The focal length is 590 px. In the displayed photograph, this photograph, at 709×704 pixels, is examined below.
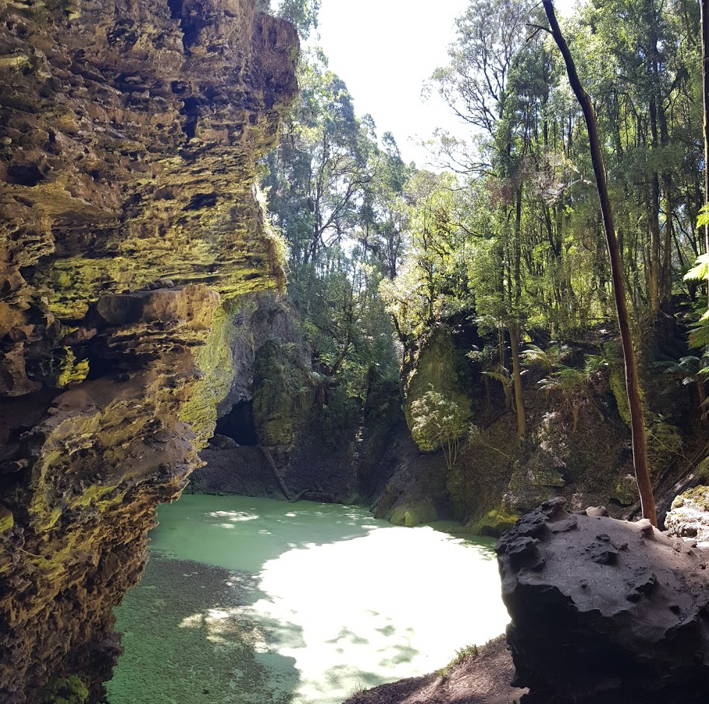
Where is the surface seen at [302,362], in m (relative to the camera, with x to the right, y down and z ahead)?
(-1.84, 0.39, 20.81)

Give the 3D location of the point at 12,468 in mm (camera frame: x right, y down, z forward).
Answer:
(-2960, 1006, 5039)

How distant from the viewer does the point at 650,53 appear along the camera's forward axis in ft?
42.0

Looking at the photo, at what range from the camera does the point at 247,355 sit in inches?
753

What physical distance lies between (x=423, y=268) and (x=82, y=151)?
12.0 meters

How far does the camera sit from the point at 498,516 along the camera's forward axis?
12.7 meters

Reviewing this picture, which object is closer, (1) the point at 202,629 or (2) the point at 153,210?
(2) the point at 153,210

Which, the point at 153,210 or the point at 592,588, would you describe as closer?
the point at 592,588

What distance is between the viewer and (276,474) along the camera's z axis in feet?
60.6

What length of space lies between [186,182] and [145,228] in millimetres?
710

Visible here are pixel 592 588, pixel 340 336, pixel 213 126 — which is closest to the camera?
pixel 592 588

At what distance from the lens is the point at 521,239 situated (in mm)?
15000

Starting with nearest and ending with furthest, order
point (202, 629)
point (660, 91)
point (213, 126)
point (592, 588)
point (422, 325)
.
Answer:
1. point (592, 588)
2. point (213, 126)
3. point (202, 629)
4. point (660, 91)
5. point (422, 325)

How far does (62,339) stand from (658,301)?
11.3 m

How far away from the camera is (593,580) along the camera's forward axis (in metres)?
3.46

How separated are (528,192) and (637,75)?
3.41 metres

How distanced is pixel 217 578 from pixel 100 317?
5401 millimetres

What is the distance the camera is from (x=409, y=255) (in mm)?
16999

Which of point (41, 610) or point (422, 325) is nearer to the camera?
point (41, 610)

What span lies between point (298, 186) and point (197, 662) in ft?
77.7

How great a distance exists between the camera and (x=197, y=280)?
316 inches

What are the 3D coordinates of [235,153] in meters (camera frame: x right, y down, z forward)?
(-1.37, -2.29, 6.77)

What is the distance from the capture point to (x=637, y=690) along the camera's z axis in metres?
3.20
